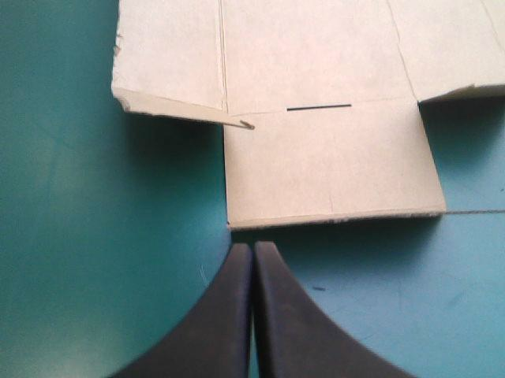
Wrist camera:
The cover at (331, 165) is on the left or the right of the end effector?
right
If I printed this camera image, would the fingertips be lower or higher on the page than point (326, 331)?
Higher.
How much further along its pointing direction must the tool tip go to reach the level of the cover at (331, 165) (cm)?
Approx. 21.7 cm.
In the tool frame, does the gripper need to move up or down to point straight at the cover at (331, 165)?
Down.
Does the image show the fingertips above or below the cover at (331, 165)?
Below.
